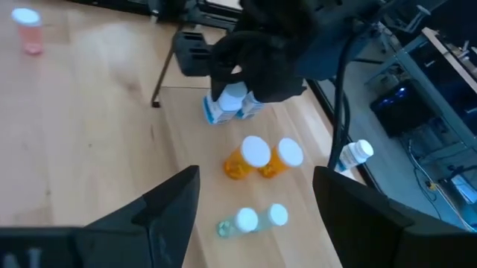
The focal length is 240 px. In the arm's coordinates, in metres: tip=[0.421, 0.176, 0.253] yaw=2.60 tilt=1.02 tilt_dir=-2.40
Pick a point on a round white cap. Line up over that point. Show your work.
Round white cap: pixel (246, 217)
Going straight down, the gripper lands at: (158, 252)
Error right in the image ≈ 0.074 m
Error up in the image ≈ 0.028 m
Image right, in the arm's axes = (cos(yaw), sin(yaw)) = (cos(2.60), sin(2.60)) = (-0.857, 0.516)
Image up, in the arm's axes = (-sin(yaw), cos(yaw)) = (-0.516, -0.857)
Move = error right · image right + error up · image up = 0.074 · (-0.857, 0.516) + 0.028 · (-0.516, -0.857) = (-0.078, 0.014) m
Target = tip + move = (0.421, 0.176) + (-0.078, 0.014) = (0.343, 0.190) m
Distance to move = √((-0.078)² + 0.014²) = 0.079 m
Lined up to begin with (within 0.02 m)? 0.079 ≥ 0.02, so no
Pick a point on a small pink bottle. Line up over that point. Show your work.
Small pink bottle: pixel (27, 18)
Going straight down, the gripper lands at: (158, 252)
Error right in the image ≈ -0.231 m
Error up in the image ≈ 0.256 m
Image right, in the arm's axes = (cos(yaw), sin(yaw)) = (cos(2.60), sin(2.60)) = (-0.857, 0.516)
Image up, in the arm's axes = (-sin(yaw), cos(yaw)) = (-0.516, -0.857)
Move = error right · image right + error up · image up = -0.231 · (-0.857, 0.516) + 0.256 · (-0.516, -0.857) = (0.066, -0.339) m
Target = tip + move = (0.421, 0.176) + (0.066, -0.339) = (0.487, -0.163) m
Distance to move = √(0.066² + (-0.339)²) = 0.345 m
Lined up to begin with (within 0.02 m)? 0.345 ≥ 0.02, so no
